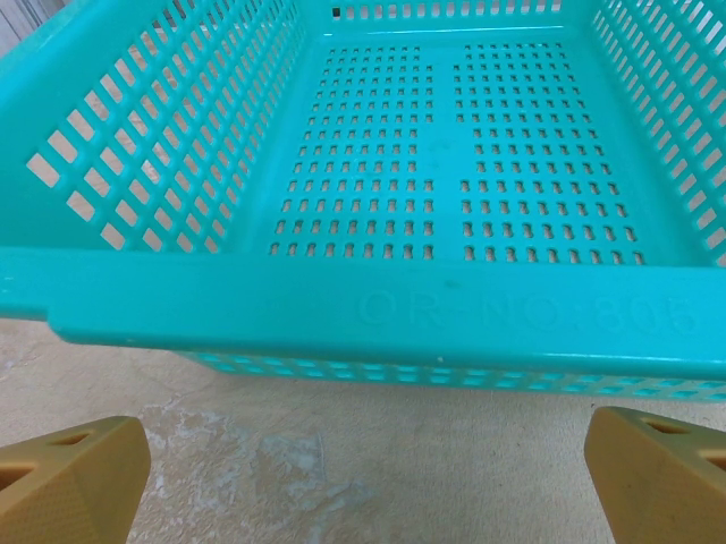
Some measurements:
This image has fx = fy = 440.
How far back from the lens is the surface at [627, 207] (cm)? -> 20.6 cm.
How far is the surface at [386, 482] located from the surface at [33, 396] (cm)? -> 14.4 cm.
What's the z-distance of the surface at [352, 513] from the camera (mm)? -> 140 mm.
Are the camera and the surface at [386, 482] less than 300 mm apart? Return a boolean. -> True
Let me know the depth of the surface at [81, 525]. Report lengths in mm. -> 75 mm.
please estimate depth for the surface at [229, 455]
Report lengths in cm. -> 15.4 cm.
